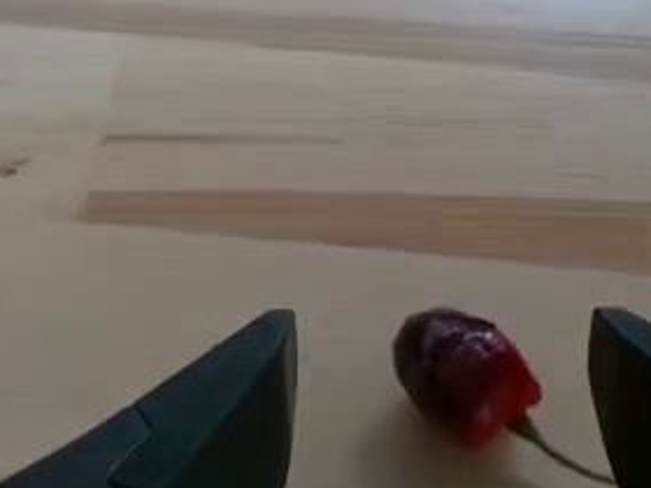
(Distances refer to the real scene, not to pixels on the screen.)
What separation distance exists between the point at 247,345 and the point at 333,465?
4.2 centimetres

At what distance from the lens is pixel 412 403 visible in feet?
0.428

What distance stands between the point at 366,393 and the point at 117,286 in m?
0.049

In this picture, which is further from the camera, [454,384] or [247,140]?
[247,140]

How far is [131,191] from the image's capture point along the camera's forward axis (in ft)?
0.484

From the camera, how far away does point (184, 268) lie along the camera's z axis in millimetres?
141

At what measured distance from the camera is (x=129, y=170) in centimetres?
14.9

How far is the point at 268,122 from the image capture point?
15.4cm

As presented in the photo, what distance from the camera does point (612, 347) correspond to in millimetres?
93

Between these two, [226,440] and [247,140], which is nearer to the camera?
[226,440]

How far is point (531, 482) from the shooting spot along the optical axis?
0.409 ft

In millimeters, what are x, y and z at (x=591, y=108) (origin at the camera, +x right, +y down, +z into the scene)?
(56, -29, 154)

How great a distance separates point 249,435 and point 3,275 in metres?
0.078

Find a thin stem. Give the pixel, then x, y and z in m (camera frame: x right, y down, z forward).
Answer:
[559, 458], at (0.039, 0.036, 0.126)

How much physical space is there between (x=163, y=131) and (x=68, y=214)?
0.080 feet

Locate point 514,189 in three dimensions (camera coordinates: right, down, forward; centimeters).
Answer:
(3.8, -1.1, 14.7)

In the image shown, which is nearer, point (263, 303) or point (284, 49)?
point (263, 303)

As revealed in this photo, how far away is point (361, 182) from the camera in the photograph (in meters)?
0.148
